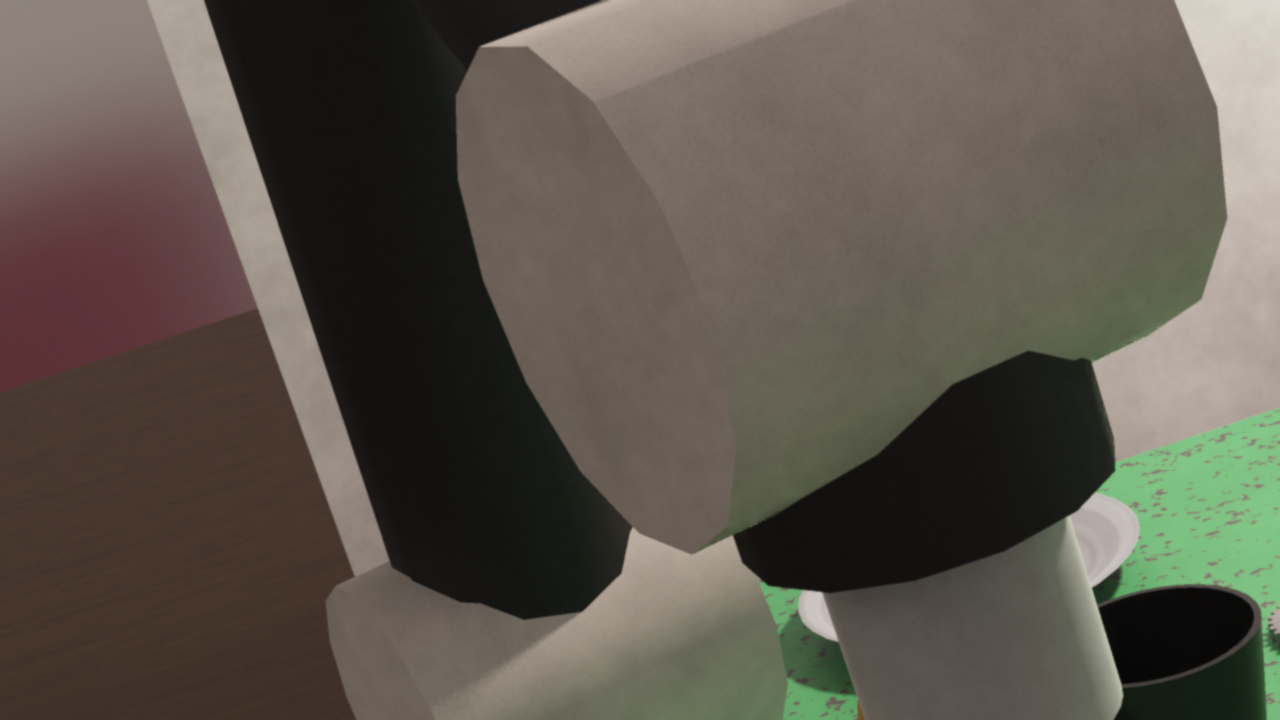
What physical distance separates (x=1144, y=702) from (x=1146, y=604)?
84mm

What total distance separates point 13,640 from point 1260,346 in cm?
258.9

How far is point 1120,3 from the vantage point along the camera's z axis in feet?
1.535

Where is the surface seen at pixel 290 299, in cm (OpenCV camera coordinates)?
(-23.5, -4.1, 162.6)

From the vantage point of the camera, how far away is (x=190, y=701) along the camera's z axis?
130.87 inches

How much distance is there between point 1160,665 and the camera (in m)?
1.026

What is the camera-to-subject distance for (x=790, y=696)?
47.97 inches

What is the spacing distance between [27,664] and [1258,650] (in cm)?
299.2

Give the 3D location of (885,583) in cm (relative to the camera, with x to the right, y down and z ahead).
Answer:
(4.9, 4.5, 48.2)

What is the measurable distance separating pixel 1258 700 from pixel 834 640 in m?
0.290

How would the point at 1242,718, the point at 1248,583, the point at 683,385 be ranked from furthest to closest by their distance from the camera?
the point at 1248,583, the point at 1242,718, the point at 683,385

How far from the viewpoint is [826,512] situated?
18.93 inches

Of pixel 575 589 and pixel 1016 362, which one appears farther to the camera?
pixel 575 589

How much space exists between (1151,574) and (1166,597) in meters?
0.210

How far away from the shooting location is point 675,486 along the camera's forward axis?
1.558 feet

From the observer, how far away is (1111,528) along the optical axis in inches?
49.46

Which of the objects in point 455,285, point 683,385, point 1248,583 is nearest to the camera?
point 683,385

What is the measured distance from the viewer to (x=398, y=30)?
27.79 inches

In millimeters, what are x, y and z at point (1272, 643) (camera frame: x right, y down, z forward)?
(292, 131, 1116)

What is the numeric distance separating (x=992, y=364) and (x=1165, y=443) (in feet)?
4.231

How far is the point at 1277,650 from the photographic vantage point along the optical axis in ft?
3.634

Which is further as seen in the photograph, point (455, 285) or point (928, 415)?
point (455, 285)

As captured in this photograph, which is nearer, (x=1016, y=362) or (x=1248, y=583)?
(x=1016, y=362)
